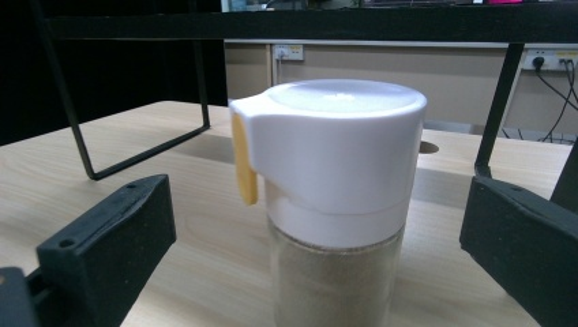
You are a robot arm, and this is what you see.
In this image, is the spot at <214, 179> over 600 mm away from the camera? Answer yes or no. no
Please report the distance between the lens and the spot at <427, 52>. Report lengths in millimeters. 1484 mm.
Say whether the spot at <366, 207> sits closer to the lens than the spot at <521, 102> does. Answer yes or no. yes
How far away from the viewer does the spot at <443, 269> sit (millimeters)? Maybe 186 mm.
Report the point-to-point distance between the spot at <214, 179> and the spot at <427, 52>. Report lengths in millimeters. The distance is about 1531 mm.
